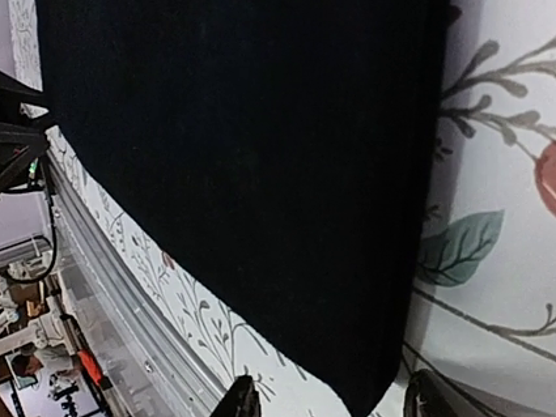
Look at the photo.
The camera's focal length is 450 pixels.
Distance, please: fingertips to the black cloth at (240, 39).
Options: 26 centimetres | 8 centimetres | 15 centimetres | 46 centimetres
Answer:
8 centimetres
